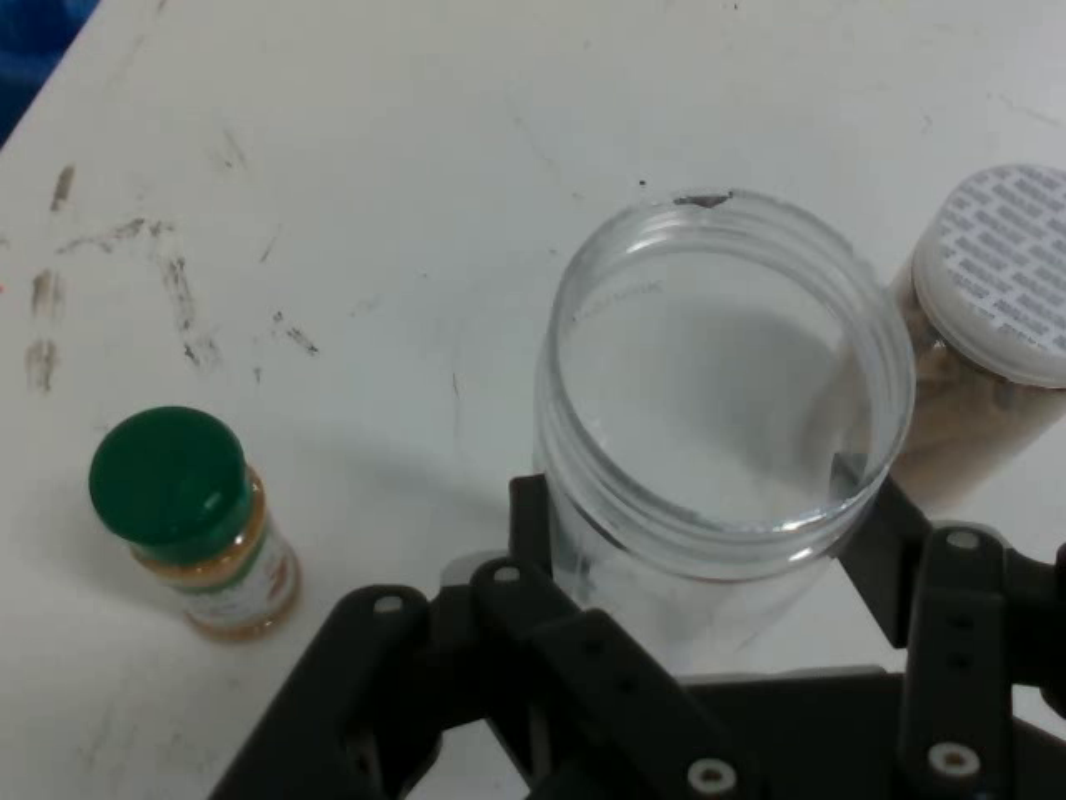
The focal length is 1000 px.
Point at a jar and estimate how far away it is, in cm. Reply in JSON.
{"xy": [175, 490], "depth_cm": 24.7}
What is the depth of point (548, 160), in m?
0.43
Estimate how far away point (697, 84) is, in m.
0.46
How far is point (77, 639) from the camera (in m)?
0.33
